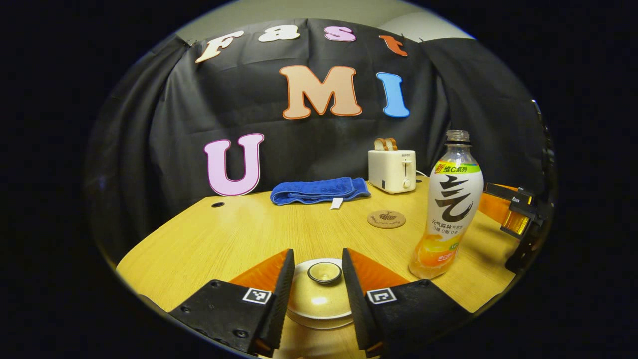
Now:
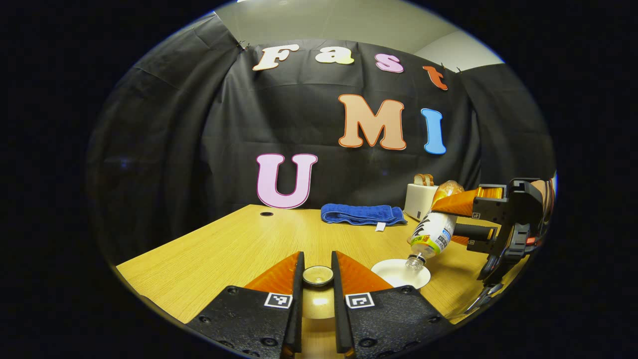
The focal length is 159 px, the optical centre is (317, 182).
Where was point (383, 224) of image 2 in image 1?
[339, 200]
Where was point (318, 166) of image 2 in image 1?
[265, 144]
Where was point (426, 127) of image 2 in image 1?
[384, 90]
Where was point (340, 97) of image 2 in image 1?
[281, 70]
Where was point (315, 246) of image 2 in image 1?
[254, 235]
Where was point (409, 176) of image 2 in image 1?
[369, 142]
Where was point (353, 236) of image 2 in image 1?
[301, 218]
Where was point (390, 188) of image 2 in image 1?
[350, 157]
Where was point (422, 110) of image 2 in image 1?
[378, 74]
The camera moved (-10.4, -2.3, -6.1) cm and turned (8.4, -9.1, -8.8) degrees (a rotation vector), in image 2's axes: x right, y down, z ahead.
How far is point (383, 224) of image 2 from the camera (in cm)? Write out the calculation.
In image 1: (339, 200)
Lens distortion: too large to triangulate
Depth by eye ≈ 52.6 cm
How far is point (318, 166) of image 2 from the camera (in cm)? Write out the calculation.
In image 1: (265, 144)
Lens distortion: too large to triangulate
Depth by eye ≈ 79.9 cm
